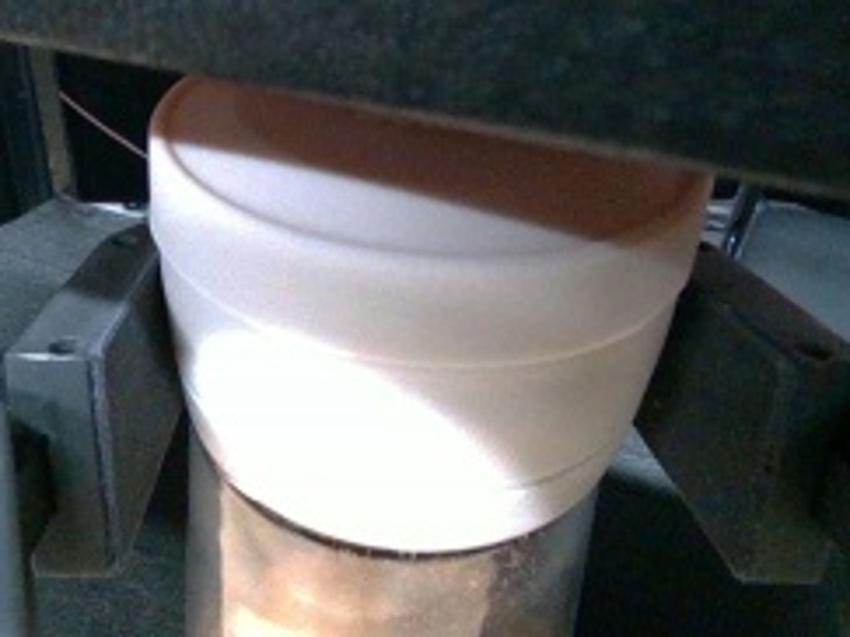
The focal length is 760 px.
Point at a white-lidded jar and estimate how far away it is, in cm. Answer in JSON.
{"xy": [418, 323], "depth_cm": 6.5}
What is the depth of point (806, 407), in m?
0.075
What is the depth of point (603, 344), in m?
0.071
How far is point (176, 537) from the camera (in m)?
0.397
